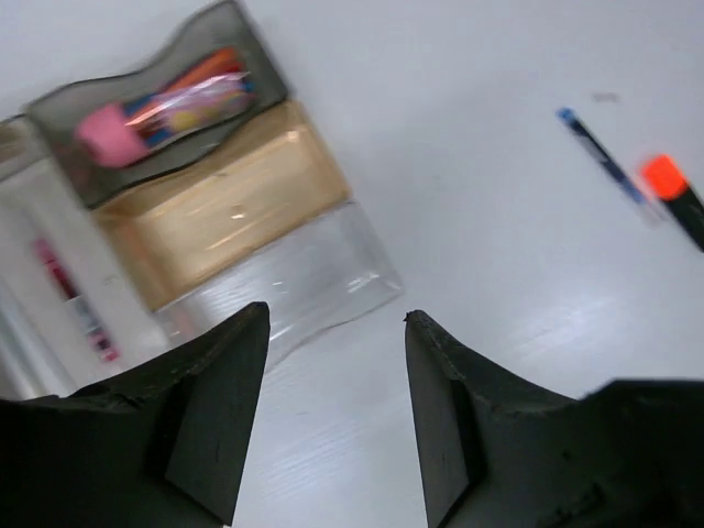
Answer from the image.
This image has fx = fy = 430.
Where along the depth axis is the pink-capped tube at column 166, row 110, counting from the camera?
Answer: 307 millimetres
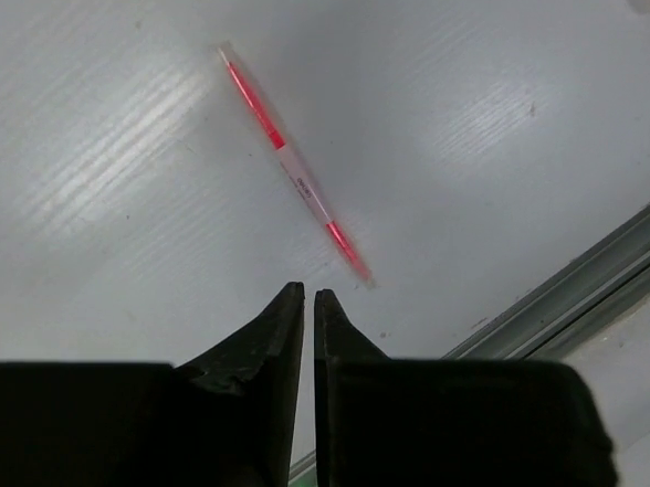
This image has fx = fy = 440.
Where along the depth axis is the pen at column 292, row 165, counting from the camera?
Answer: 227 millimetres
